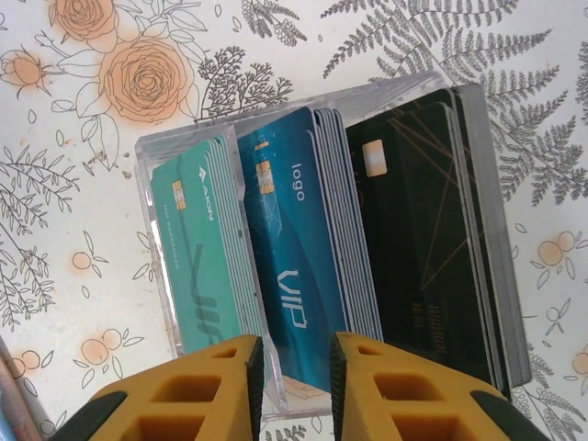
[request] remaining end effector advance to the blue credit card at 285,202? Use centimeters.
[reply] 4.1
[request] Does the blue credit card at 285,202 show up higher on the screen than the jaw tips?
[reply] yes
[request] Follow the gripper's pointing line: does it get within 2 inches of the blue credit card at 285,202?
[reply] yes
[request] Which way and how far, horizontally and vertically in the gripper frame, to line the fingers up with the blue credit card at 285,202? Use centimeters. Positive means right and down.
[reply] [-0.4, -2.4]
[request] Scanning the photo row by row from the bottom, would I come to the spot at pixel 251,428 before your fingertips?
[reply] yes
